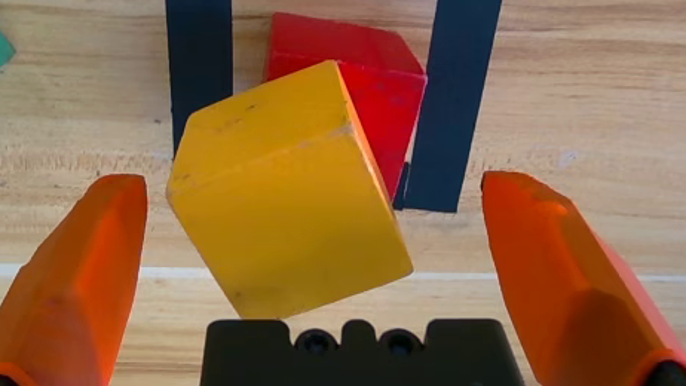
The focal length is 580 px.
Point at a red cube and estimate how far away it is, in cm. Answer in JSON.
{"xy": [383, 74], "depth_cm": 14.5}
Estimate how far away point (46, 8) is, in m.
0.174
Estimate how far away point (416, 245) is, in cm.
21.9
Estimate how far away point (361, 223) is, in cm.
11.6
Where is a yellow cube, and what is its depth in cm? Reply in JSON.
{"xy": [278, 193], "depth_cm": 11.3}
